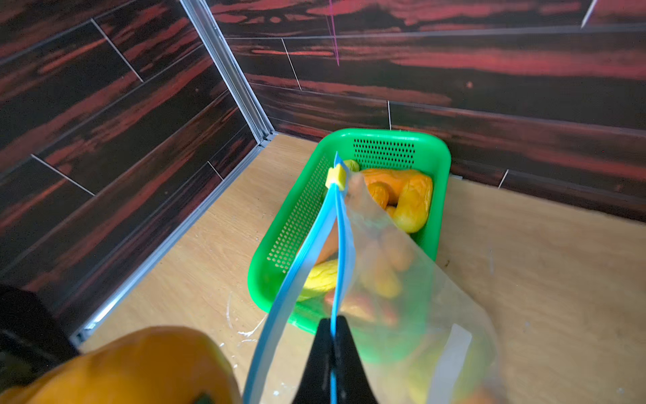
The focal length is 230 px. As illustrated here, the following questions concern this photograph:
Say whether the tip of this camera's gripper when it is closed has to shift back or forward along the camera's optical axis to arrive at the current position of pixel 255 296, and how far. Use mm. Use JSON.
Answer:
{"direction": "forward", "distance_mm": 239}

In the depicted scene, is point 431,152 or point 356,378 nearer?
point 356,378

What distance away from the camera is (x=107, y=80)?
45.9cm

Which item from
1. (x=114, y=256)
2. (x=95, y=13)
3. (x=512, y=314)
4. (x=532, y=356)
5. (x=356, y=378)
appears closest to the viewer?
(x=356, y=378)

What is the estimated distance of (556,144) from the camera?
0.334m

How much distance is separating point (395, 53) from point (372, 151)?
17.9 centimetres

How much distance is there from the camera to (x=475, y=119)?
1.224 ft

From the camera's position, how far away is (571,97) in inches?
11.28

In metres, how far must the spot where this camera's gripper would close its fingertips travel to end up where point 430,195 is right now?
0.331

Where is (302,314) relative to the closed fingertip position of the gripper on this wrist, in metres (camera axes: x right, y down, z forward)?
(-0.034, 0.095, 0.215)

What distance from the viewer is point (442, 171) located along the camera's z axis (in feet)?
1.246

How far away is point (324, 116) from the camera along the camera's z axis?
0.577m

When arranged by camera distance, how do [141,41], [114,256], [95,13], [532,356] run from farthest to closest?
1. [114,256]
2. [141,41]
3. [95,13]
4. [532,356]

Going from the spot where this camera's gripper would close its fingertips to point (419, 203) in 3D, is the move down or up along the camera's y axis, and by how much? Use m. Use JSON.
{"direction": "up", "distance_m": 0.046}

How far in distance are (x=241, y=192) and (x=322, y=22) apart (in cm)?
41.9

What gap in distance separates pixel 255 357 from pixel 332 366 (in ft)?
0.104

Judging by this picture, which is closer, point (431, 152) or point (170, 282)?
point (431, 152)

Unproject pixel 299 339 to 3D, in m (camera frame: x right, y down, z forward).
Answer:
(-0.045, 0.215, 0.375)

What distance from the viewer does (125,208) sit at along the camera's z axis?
547mm

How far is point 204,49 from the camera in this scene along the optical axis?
0.581 m

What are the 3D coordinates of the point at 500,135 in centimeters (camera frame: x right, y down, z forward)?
(28.4, -9.9, 37.0)

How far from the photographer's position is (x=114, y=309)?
0.498 metres

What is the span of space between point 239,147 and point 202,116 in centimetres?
14.3

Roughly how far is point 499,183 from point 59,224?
2.929 feet

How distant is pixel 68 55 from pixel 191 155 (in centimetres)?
27.2

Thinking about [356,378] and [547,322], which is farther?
[547,322]

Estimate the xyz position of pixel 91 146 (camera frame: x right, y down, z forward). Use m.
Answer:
(-0.491, -0.104, 0.469)
